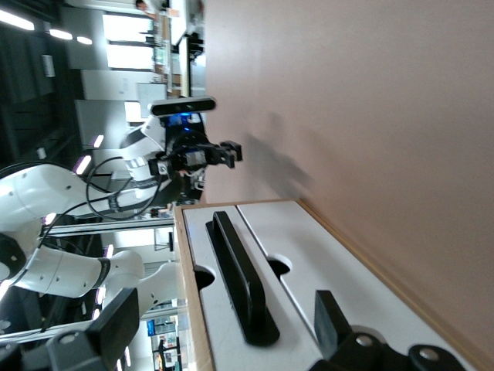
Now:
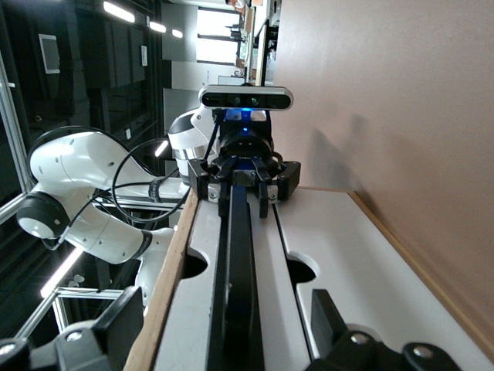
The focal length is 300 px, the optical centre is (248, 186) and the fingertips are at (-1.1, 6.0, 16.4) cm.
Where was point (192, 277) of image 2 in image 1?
[208, 286]
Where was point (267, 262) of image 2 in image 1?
[255, 264]
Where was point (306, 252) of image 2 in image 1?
[279, 252]
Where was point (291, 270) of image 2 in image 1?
[273, 268]
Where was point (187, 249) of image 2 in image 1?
[194, 266]
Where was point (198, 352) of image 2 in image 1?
[234, 330]
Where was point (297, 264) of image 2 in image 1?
[275, 262]
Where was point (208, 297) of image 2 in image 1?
[225, 296]
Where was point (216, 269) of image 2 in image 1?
[223, 276]
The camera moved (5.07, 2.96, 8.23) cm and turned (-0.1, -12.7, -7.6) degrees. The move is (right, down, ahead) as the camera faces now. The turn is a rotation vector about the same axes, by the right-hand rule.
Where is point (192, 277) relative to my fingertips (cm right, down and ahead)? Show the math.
Same point in image 1: (208, 286)
Lens distortion: small
Corrected for the turn = (208, 286) rotated by (0.1, 12.7, 7.6) degrees = (262, 283)
Parallax in x = 262 - 192 = 70 px
Pixels from centre = 262 - 248 = 14 px
Depth = (focal length * move right - pixels from centre * move ahead) / parallax = (300 * 5.07 - 14 * 8.23) / 70 = (1521 - 115.22) / 70 = 1405.78 / 70 = 20.1 cm
Right of the camera = (x - centre x) * depth / focal length = (192 - 248) * 20.1 / 300 = -3.8 cm
Down from the camera = (y - centre y) * depth / focal length = (277 - 186) * 20.1 / 300 = 6.1 cm
Offset = (right, down, depth) - fingertips = (-3.8, 6.1, 20.1) - (-1.1, 6.0, 16.4) = (-2.7, 0.1, 3.7) cm
Is that point where the fingertips would close? no
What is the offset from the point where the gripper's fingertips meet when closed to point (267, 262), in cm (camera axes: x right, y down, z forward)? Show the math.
Same point in image 1: (255, 264)
Lens distortion: small
Corrected for the turn = (255, 264) rotated by (0.1, 12.7, 7.6) degrees = (312, 270)
Parallax in x = 312 - 267 = 45 px
Pixels from centre = 312 - 248 = 64 px
Depth = (focal length * move right - pixels from centre * move ahead) / parallax = (300 * 5.07 - 64 * 8.23) / 45 = (1521 - 526.72) / 45 = 994.28 / 45 = 22.1 cm
Right of the camera = (x - centre x) * depth / focal length = (267 - 248) * 22.1 / 300 = 1.4 cm
Down from the camera = (y - centre y) * depth / focal length = (262 - 186) * 22.1 / 300 = 5.6 cm
Offset = (right, down, depth) - fingertips = (1.4, 5.6, 22.1) - (-1.1, 6.0, 16.4) = (2.5, -0.4, 5.7) cm
Is that point where the fingertips would close? no
